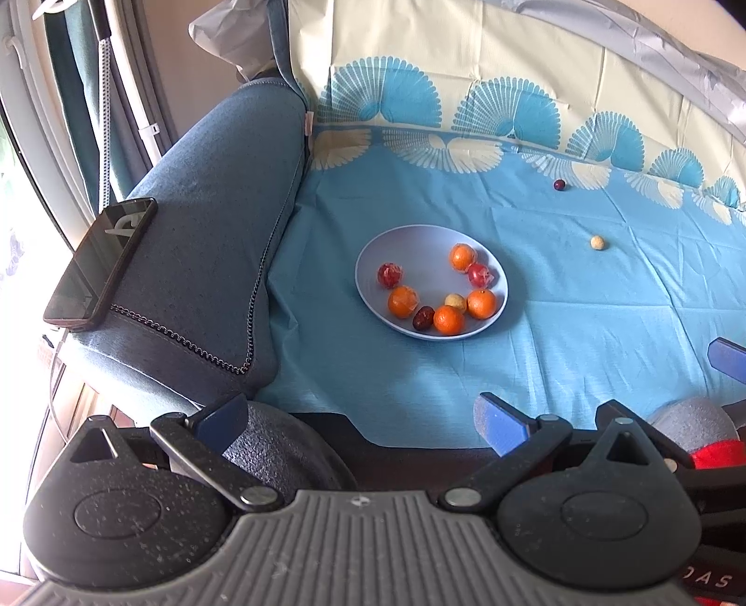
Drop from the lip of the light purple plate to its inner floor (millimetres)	21mm
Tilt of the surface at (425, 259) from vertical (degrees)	83°
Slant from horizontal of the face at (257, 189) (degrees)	67°
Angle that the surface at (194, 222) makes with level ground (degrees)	37°
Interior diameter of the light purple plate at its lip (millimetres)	181mm
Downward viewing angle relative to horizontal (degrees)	51°
